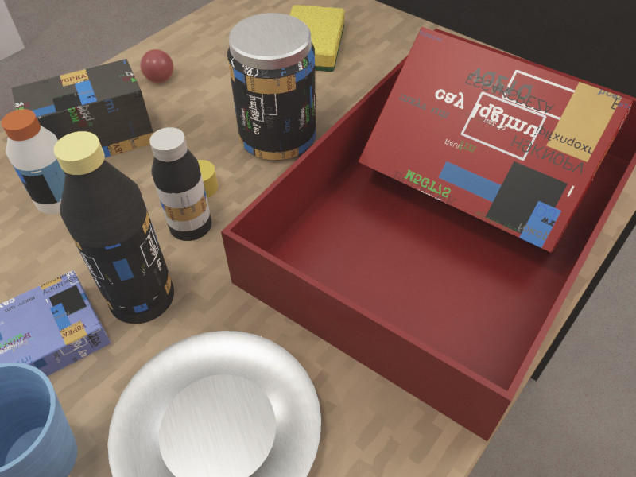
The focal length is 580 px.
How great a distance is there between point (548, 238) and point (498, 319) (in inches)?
3.35

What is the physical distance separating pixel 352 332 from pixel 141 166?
328 millimetres

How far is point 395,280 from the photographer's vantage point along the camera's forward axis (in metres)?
0.545

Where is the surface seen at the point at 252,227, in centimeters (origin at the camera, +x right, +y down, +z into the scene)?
(-5.9, -1.0, 52.2)

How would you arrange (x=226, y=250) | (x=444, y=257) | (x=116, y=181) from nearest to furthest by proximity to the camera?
1. (x=116, y=181)
2. (x=226, y=250)
3. (x=444, y=257)

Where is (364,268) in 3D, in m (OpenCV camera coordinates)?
(0.044, 0.028, 0.554)

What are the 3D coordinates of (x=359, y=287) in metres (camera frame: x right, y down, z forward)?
(0.039, 0.045, 0.540)

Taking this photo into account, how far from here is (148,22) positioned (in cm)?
237.6

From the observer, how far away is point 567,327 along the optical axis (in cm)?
118.7

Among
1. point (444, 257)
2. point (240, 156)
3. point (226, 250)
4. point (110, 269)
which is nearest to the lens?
point (110, 269)

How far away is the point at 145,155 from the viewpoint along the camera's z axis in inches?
26.00

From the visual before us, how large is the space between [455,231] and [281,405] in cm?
24.7

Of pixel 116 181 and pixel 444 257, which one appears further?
pixel 444 257

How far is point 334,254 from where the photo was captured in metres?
0.565

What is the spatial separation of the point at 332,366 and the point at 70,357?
220mm

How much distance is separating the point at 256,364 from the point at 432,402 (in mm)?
146

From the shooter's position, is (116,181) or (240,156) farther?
(240,156)

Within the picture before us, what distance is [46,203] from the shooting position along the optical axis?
59.2cm

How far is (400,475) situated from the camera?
43.6 cm

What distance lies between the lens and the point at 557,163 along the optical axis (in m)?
0.515

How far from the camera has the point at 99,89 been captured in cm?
61.7

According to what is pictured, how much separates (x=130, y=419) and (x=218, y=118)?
0.378 metres

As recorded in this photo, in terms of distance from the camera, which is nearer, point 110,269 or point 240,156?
point 110,269
